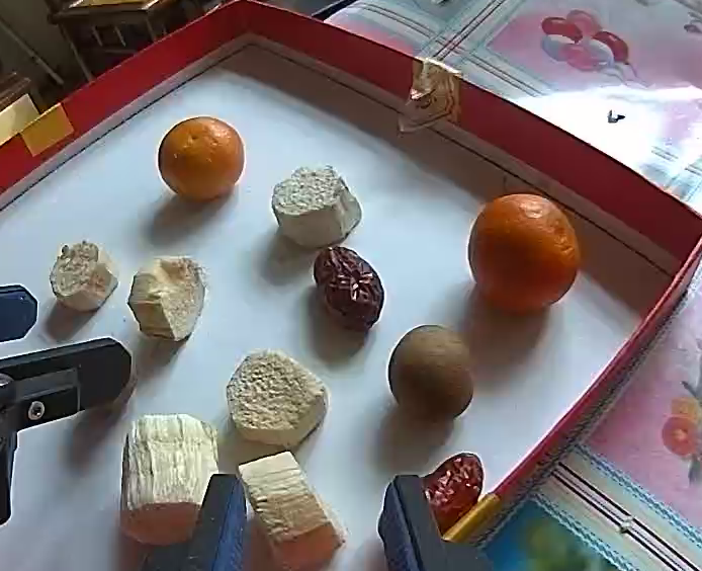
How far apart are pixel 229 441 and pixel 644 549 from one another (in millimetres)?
121

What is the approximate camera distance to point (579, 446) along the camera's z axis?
0.165 m

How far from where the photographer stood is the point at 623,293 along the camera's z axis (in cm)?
19.2

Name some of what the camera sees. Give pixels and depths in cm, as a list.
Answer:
- pale chunk [295, 511]: 13.6 cm

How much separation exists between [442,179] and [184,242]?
101 millimetres

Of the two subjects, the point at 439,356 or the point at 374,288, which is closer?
the point at 439,356

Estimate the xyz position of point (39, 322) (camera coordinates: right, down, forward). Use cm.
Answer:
(-11.8, 1.3, 21.7)

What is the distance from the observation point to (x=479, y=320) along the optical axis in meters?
0.192

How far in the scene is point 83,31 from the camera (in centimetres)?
138.9

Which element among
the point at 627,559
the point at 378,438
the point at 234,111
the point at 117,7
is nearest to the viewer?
the point at 627,559

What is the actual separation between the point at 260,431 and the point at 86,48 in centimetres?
158.4

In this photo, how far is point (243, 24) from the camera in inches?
12.45

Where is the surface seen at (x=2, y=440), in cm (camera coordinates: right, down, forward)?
(-6.5, 2.8, 10.1)

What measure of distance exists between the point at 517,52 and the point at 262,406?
0.724 feet

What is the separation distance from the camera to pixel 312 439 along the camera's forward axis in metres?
0.173

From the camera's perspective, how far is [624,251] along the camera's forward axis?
203 millimetres

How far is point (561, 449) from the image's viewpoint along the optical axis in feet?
0.541

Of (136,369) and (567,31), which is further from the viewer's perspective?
(567,31)
